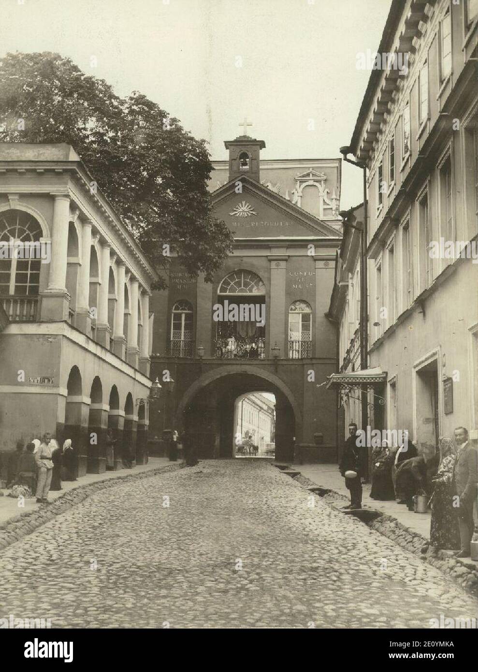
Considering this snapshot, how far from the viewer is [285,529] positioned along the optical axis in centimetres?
1164

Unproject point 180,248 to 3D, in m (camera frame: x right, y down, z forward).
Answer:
(-2.42, -3.62, 33.34)

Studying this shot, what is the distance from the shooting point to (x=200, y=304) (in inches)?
1592

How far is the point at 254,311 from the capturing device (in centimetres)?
4106

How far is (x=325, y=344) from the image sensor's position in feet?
131

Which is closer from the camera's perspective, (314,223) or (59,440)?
(59,440)

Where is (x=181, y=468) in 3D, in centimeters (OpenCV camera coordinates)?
(-222, 510, 3103)

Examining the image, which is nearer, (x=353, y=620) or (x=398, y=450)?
(x=353, y=620)

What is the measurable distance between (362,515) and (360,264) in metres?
12.0

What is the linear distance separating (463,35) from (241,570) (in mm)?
8522

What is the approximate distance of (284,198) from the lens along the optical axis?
4184 cm

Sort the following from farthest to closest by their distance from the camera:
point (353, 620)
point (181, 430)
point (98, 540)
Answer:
point (181, 430)
point (98, 540)
point (353, 620)

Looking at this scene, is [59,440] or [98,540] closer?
[98,540]

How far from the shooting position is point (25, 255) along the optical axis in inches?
830

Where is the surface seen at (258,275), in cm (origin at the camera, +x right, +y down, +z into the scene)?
(102, -311, 4128)

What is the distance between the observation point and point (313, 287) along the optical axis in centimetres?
4100

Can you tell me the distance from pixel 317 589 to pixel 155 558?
7.62ft

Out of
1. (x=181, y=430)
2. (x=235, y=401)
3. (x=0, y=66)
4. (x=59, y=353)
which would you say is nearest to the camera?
(x=59, y=353)

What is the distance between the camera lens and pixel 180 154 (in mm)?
31828

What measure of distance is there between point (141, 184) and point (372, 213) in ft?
38.5

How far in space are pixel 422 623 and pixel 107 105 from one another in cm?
2813

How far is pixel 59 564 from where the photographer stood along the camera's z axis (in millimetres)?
8516
